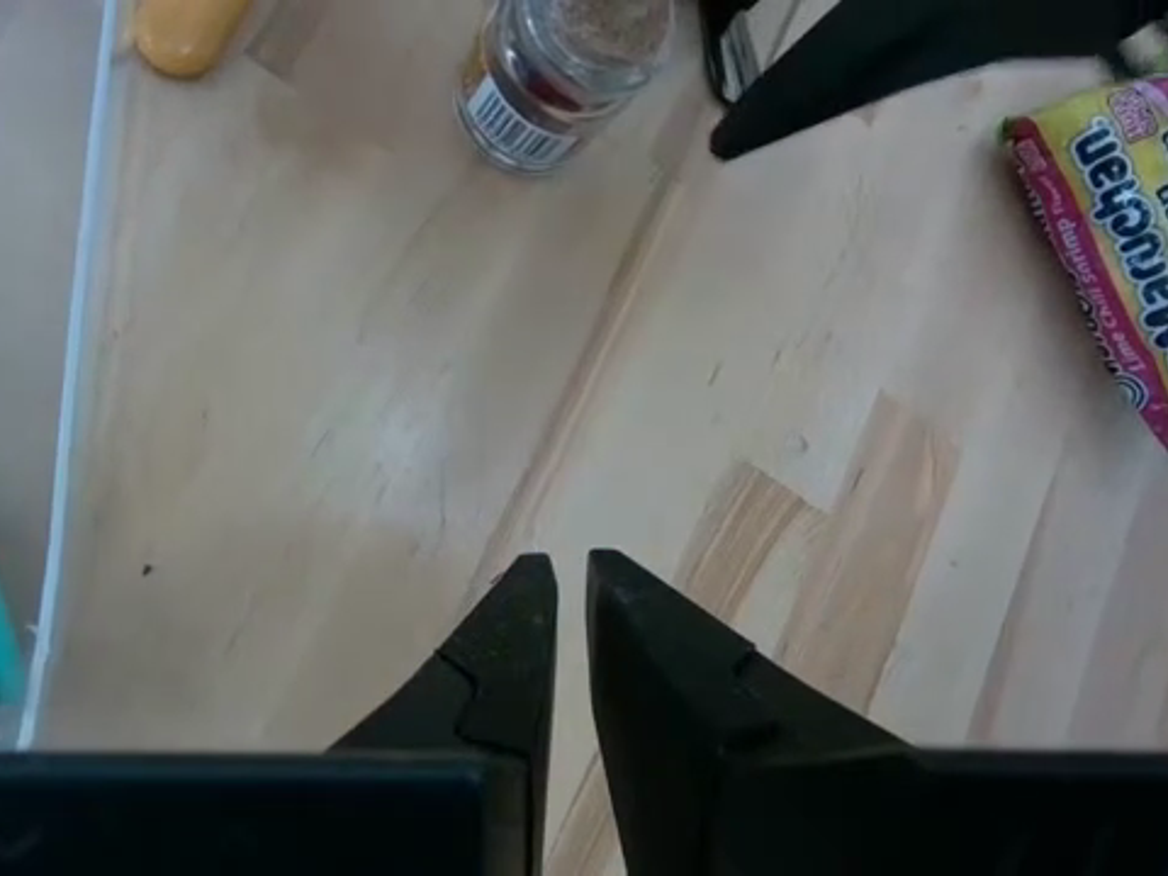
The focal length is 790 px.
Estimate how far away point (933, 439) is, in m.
0.272
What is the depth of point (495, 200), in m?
0.221
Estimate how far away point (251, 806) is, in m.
0.035
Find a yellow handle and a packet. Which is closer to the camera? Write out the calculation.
Yellow handle: at (176, 49), depth: about 18.9 cm
Packet: at (1142, 178), depth: about 26.6 cm
Compare the depths: 18.9 < 26.6
Answer: yellow handle
